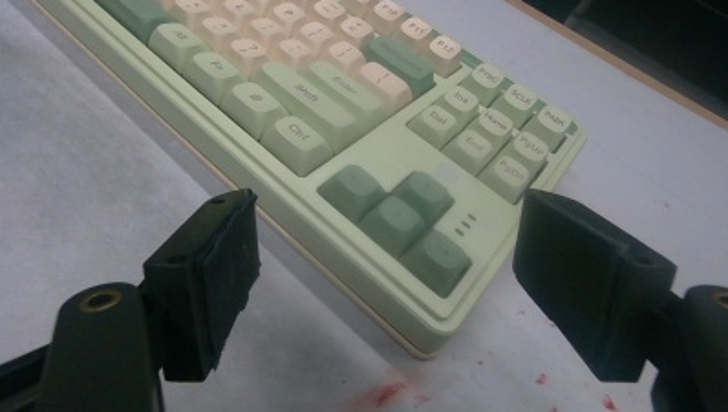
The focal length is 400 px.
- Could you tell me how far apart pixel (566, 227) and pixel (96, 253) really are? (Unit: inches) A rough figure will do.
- 5 inches
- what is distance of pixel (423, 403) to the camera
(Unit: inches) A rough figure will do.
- 5 inches
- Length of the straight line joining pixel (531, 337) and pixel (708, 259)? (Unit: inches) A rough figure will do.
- 6 inches
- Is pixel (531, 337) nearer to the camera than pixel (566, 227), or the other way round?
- Pixel (566, 227)
